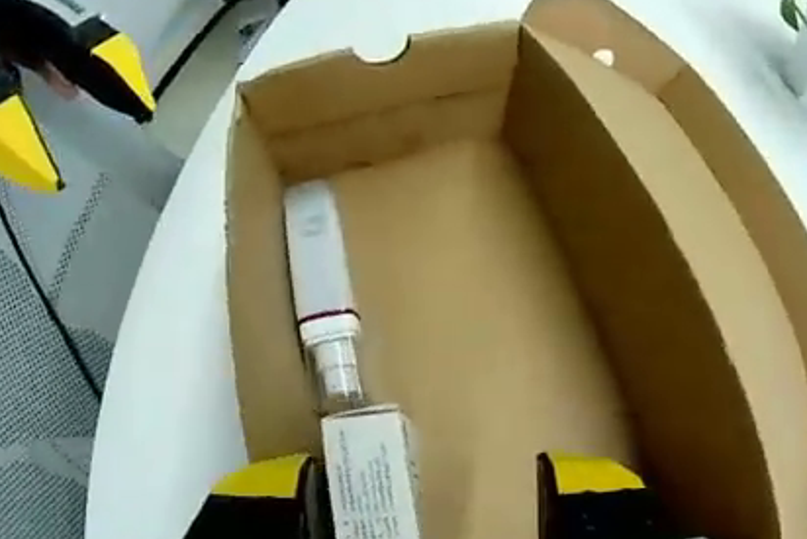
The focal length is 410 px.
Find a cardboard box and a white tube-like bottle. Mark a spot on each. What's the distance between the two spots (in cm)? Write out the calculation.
Cardboard box: at (369, 445), depth ≈ 12.6 cm
White tube-like bottle: at (330, 324), depth ≈ 18.2 cm
Difference across the image ≈ 4.2 cm
Depth difference = 18.2 - 12.6 = 5.6 cm
Distance = √(difference across the image² + depth difference²) = √(4.2² + 5.6²) = 7.0 cm
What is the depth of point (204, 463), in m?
0.182
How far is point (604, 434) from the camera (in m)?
0.180
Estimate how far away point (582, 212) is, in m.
0.188
